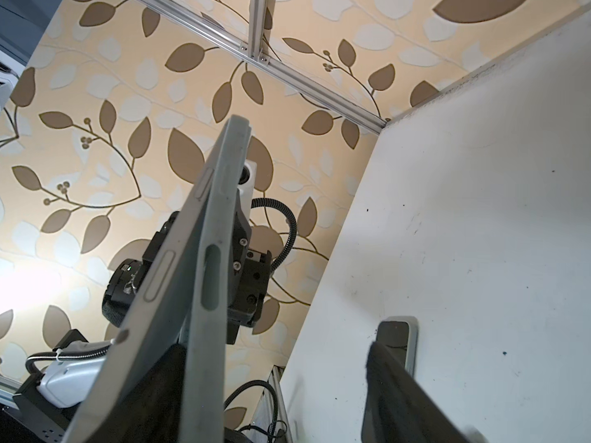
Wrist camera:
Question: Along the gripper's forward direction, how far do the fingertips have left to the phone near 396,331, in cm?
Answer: 19.9

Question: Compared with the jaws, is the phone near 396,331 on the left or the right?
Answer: right

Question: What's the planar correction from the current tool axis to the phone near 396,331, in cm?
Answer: 16.7 right, then 23.2 down

